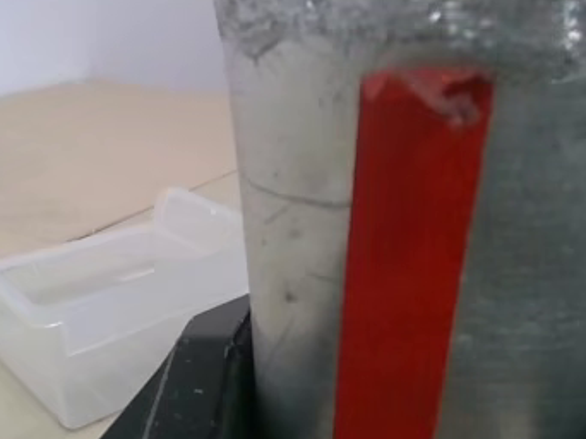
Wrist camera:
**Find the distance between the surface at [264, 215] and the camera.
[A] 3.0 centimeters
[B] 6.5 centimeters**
B

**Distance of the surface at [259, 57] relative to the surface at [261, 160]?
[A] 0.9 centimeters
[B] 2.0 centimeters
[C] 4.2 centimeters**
A

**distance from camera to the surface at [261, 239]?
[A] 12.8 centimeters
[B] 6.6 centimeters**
B

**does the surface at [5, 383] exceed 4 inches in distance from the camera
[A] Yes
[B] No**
A

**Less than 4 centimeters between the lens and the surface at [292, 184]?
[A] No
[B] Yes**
A

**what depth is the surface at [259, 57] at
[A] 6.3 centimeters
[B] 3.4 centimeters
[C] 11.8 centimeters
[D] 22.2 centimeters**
A

